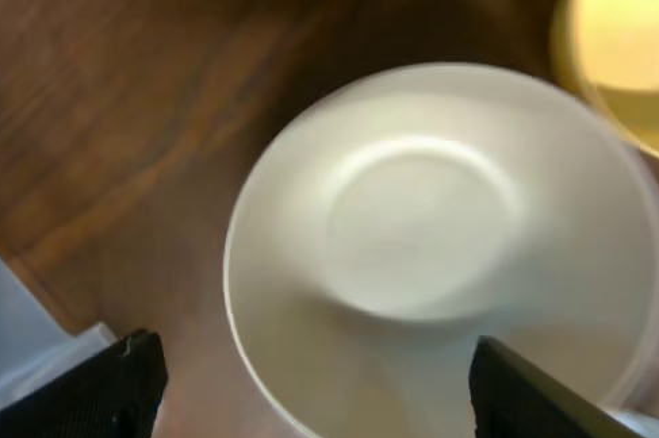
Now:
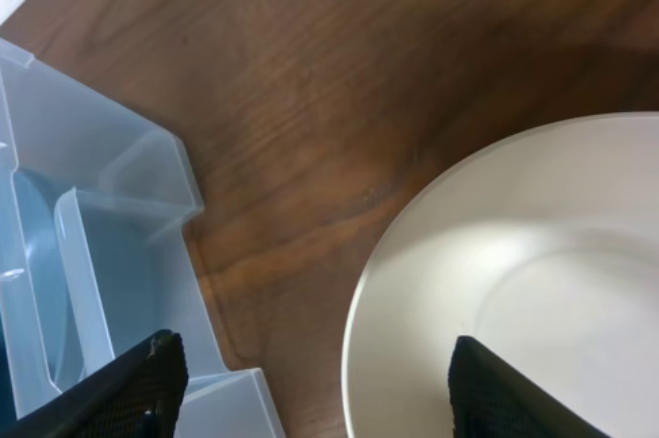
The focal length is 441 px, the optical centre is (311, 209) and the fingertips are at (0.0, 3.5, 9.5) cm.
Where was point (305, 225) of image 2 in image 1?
[103, 184]
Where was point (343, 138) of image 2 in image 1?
[117, 89]
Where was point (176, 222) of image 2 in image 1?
out of view
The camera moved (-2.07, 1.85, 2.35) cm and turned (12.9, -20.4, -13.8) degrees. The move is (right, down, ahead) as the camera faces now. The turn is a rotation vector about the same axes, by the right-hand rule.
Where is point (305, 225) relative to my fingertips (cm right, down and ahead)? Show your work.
In image 1: (103, 184)
Lens distortion: small
Without the rotation = (103, 184) rotated by (-12.9, 20.4, 13.8) degrees = (272, 255)
Parallax in x = 272 - 305 = -33 px
Pixels from centre = 272 - 311 = -39 px
Depth = (focal length * move right - pixels from centre * move ahead) / parallax = (441 * (-2.07) - (-39) * 2.35) / (-33) = (-912.87 - (-91.65)) / (-33) = -821.22 / (-33) = 24.9 cm
Right of the camera = (x - centre x) * depth / focal length = (305 - 311) * 24.9 / 441 = -0.3 cm
Down from the camera = (y - centre y) * depth / focal length = (225 - 209) * 24.9 / 441 = 0.9 cm
From the fingertips = (right, down, depth) - fingertips = (-0.3, 0.9, 24.9) - (0.0, 3.5, 9.5) = (-0.3, -2.6, 15.4) cm
Between the fingers? no
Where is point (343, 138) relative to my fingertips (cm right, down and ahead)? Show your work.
In image 1: (117, 89)
Lens distortion: small
Without the rotation = (117, 89) rotated by (-12.9, 20.4, 13.8) degrees = (307, 176)
Parallax in y = 176 - 138 = 38 px
Pixels from centre = 176 - 209 = -33 px
Depth = (focal length * move down - pixels from centre * move ahead) / parallax = (441 * 1.85 - (-33) * 2.35) / 38 = (815.85 - (-77.55)) / 38 = 893.4 / 38 = 23.5 cm
Right of the camera = (x - centre x) * depth / focal length = (343 - 311) * 23.5 / 441 = 1.7 cm
Down from the camera = (y - centre y) * depth / focal length = (138 - 209) * 23.5 / 441 = -3.8 cm
From the fingertips = (right, down, depth) - fingertips = (1.7, -3.8, 23.5) - (0.0, 3.5, 9.5) = (1.7, -7.3, 14.0) cm
Between the fingers? no
